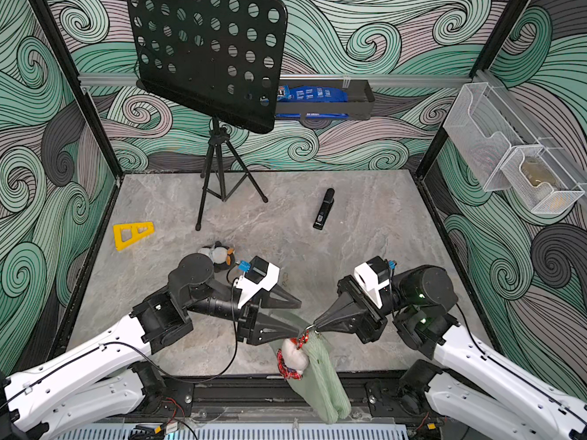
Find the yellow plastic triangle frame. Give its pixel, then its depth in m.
(127, 234), 1.037 m
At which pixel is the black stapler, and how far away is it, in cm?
(329, 198), 108.6 cm
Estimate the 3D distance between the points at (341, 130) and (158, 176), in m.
0.703
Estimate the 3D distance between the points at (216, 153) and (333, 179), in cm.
48.6
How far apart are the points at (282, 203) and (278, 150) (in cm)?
20.7
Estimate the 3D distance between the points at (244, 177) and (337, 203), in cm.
35.7
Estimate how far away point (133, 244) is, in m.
1.033
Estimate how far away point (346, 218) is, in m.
1.095
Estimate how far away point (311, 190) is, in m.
1.177
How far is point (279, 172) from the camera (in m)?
1.261
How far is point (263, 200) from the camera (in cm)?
113.3
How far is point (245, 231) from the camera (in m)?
1.061
